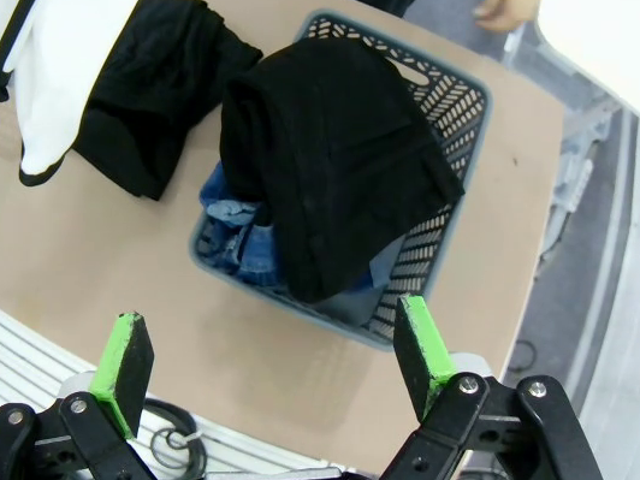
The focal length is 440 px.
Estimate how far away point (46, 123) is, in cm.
23.5
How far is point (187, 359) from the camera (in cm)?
48.2
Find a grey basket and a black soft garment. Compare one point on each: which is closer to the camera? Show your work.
Grey basket: pixel (454, 100), depth ≈ 48.4 cm
Black soft garment: pixel (329, 142), depth ≈ 36.8 cm
Comparison: 36.8 < 48.4
Closer to the camera: black soft garment
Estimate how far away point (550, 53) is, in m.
1.620
